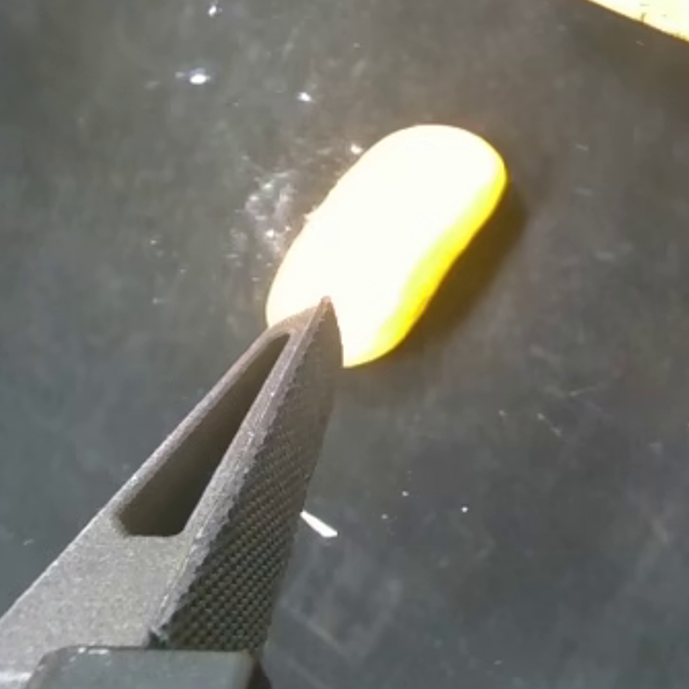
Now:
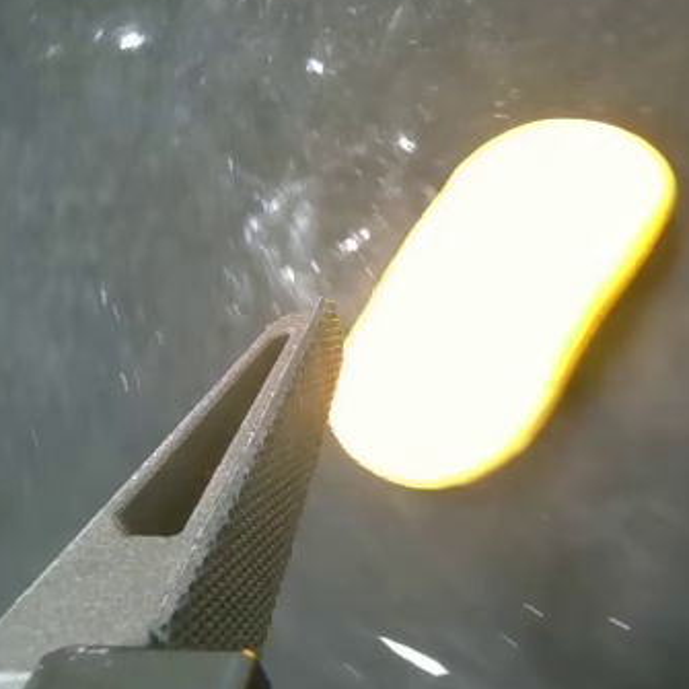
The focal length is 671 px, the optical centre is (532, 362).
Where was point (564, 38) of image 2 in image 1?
[461, 83]
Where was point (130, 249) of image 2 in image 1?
[175, 211]
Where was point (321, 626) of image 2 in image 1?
hidden
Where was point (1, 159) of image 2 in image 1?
[109, 150]
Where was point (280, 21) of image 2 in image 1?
[288, 69]
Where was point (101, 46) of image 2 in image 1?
[181, 82]
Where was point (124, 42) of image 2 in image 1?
[194, 80]
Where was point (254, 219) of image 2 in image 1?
[254, 194]
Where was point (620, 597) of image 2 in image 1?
[466, 485]
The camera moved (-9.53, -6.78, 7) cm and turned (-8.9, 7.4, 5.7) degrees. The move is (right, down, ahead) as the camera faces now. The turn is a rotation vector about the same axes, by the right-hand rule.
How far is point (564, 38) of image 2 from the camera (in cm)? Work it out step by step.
Match in image 1: (461, 83)
Lens distortion: small
Without the rotation = (461, 83) rotated by (8.9, -7.4, -5.7) degrees = (326, -44)
Shift in x = 326 - 564 = -238 px
Pixels from centre = 326 - 532 = -206 px
Depth = (focal length * move right - pixels from centre * move ahead) / shift = (671 * (-9.53) - (-206) * 7) / (-238) = (-6394.63 - (-1442)) / (-238) = -4952.63 / (-238) = 20.8 cm
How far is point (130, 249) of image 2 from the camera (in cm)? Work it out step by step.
Match in image 1: (175, 211)
Lens distortion: small
Without the rotation = (175, 211) rotated by (8.9, -7.4, -5.7) degrees = (13, 125)
Shift in y = 125 - 249 = -124 px
Pixels from centre = 125 - 362 = -237 px
Depth = (focal length * move down - pixels from centre * move ahead) / shift = (671 * (-6.78) - (-237) * 7) / (-124) = (-4549.38 - (-1659)) / (-124) = -2890.38 / (-124) = 23.3 cm
